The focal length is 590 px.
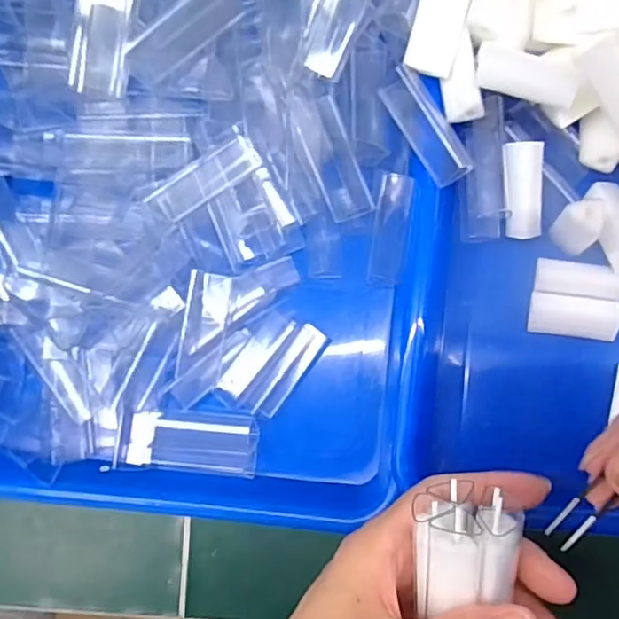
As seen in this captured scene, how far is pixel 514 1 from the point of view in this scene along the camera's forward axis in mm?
271

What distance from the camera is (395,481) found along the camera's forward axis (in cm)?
28.0

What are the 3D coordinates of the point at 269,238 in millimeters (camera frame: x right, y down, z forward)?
(-17, -35, 324)

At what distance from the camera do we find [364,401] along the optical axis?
1.038 feet

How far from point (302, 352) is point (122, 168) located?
0.434ft

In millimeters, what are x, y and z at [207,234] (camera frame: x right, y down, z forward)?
(-47, -36, 326)

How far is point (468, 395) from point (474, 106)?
140 mm

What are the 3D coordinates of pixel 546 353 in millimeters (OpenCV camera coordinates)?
(126, 23, 295)

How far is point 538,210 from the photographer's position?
0.290 m

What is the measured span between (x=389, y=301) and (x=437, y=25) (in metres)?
0.130

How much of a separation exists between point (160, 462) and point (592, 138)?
0.277m

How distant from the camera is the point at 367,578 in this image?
0.220m

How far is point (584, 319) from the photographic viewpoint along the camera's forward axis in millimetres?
282

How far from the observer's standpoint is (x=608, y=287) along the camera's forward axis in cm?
27.7

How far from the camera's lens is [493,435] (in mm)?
296

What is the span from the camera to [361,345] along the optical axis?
0.320 m
